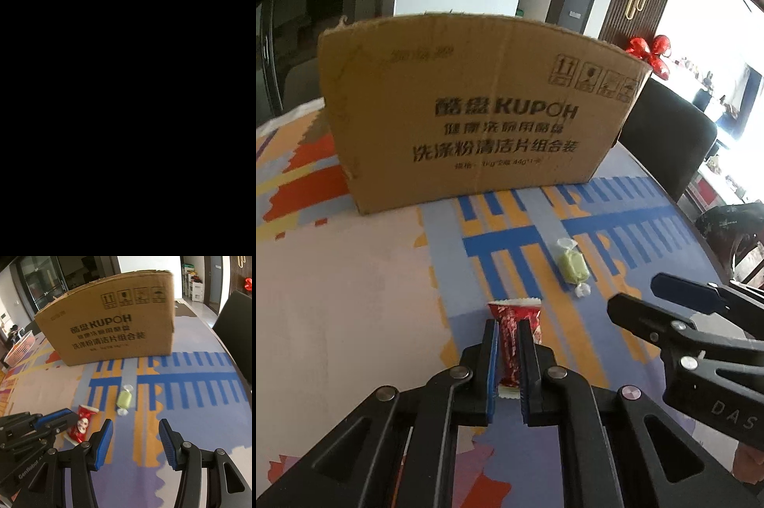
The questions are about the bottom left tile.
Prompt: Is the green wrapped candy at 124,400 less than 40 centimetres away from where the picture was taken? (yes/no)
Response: yes

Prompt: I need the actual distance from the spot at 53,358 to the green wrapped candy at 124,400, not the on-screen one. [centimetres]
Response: 28

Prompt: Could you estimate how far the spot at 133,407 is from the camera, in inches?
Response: 7

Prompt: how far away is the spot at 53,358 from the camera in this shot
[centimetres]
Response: 31

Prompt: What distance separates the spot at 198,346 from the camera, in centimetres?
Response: 21

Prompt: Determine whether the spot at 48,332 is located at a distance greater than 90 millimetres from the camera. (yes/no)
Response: yes

